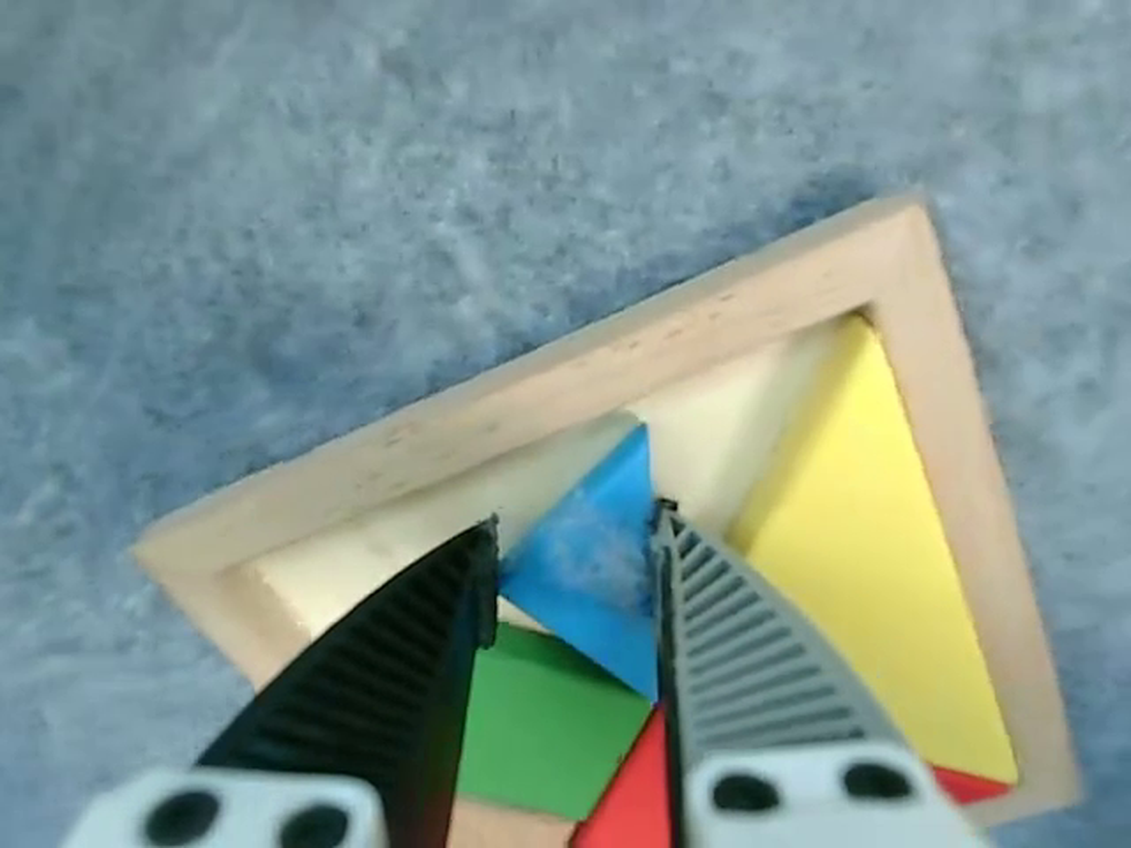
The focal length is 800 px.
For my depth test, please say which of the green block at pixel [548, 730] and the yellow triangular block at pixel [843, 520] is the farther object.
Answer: My answer is the green block.
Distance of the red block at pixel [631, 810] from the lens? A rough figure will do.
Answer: Roughly 142 mm.
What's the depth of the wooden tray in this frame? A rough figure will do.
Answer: Somewhere near 128 mm.
